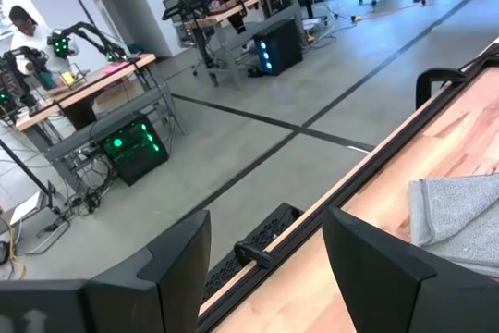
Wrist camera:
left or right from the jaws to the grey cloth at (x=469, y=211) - Right
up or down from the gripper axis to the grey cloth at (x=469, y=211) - Down
